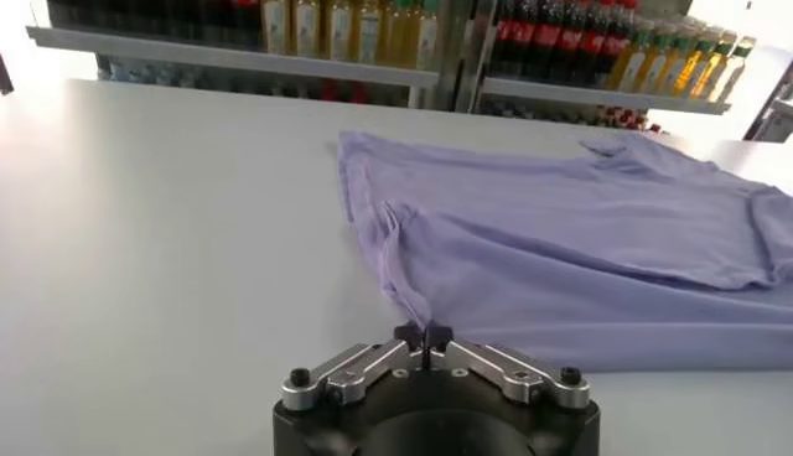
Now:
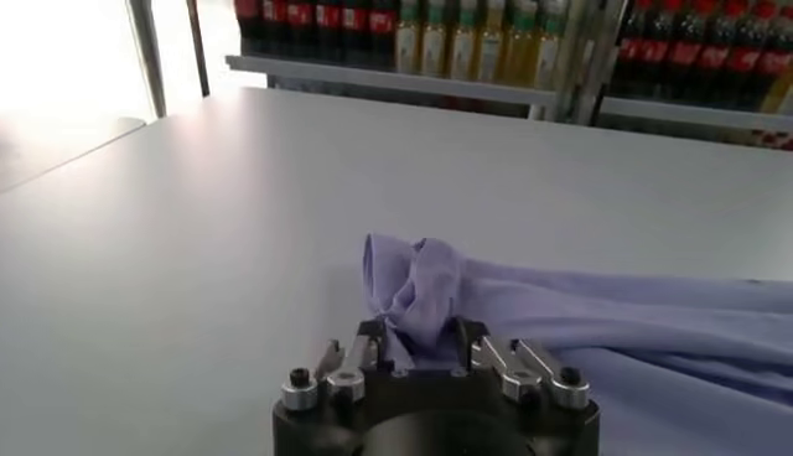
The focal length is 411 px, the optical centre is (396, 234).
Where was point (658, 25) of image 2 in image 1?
[525, 7]
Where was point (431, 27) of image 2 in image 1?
[302, 1]
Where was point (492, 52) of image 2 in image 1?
[372, 30]
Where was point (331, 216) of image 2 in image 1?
[241, 268]
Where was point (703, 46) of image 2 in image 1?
[562, 29]
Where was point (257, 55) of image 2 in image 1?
[77, 28]
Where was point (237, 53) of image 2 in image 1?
[45, 25]
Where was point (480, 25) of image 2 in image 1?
[356, 1]
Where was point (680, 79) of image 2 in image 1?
[546, 60]
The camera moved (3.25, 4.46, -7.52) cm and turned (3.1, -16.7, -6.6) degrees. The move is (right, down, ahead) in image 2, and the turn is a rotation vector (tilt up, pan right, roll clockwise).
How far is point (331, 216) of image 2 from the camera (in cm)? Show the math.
Same point in image 1: (241, 268)
Lens distortion: small
Without the rotation = (241, 268) rotated by (-3.1, 16.7, 6.6) degrees = (363, 277)
Parallax in y = 277 - 216 = 61 px
Pixels from centre = 277 - 234 = 43 px
Depth = (focal length · move down - pixels from centre · move ahead) / parallax = (411 · 4.46 - 43 · (-7.52)) / 61 = (1833.06 - (-323.36)) / 61 = 2156.42 / 61 = 35.4 cm
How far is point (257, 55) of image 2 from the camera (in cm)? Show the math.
Same point in image 1: (77, 28)
Lens distortion: small
Without the rotation = (77, 28) rotated by (-3.1, 16.7, 6.6) degrees = (261, 60)
Parallax in y = 60 - 55 = 5 px, too small to triangulate
Depth ≈ 111.4 cm
